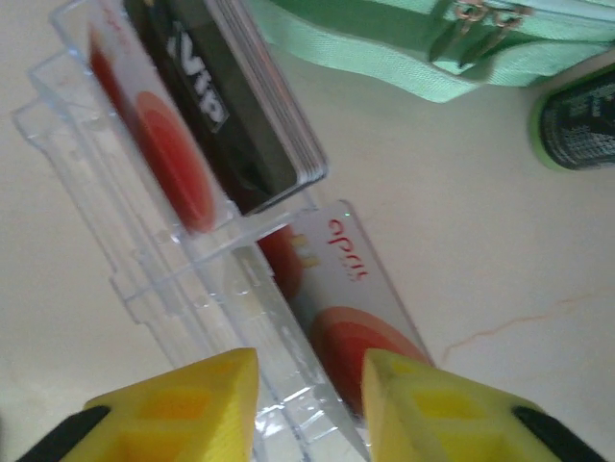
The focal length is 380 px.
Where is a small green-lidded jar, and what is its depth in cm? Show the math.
Position in the image: (581, 125)
Edges: (573, 83), (573, 169)
Apparent size = 169 - 83 = 86 px
True size ≈ 4.5 cm
Distance from the camera = focal length × true size / apparent size = 380 × 4.5 / 86 = 19.9 cm
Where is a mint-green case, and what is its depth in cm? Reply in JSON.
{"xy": [384, 38], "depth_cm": 15.7}
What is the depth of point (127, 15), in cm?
12.0
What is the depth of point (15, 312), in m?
0.205
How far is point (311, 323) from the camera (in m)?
0.130
